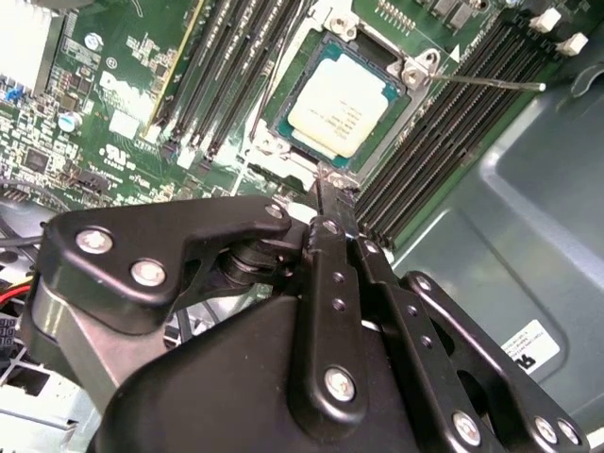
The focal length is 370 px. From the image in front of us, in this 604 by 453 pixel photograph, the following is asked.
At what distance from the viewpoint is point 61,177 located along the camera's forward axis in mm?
216

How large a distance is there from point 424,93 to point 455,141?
35 millimetres

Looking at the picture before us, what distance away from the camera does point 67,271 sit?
6.3 cm

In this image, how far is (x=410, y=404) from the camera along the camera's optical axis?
0.073m

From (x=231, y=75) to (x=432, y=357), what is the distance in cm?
16.6

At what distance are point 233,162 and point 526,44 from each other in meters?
0.165

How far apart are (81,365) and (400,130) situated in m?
0.191

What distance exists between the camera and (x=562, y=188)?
17.1 cm

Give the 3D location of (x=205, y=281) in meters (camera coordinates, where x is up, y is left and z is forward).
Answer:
(-0.016, 0.026, 0.102)

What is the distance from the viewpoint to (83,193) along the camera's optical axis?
0.224 meters

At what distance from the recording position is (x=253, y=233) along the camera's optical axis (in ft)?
0.334

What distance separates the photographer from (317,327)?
0.073 meters

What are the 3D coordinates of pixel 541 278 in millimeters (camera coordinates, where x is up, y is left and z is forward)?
(-23, -102, 156)

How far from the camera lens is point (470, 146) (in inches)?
8.51

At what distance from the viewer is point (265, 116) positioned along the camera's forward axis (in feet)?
0.665

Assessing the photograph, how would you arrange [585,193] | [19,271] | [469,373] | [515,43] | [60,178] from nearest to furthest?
1. [469,373]
2. [585,193]
3. [515,43]
4. [60,178]
5. [19,271]

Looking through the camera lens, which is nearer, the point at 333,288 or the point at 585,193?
the point at 333,288

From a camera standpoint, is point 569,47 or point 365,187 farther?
point 365,187

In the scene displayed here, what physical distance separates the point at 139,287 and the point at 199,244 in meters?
0.024

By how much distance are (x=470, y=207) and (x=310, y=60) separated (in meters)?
0.121

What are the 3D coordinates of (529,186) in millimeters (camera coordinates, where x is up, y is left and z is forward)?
(19, -117, 188)

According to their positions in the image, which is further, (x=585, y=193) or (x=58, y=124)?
(x=58, y=124)

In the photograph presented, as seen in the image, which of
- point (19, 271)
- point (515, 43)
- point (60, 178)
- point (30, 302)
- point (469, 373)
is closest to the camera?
point (30, 302)
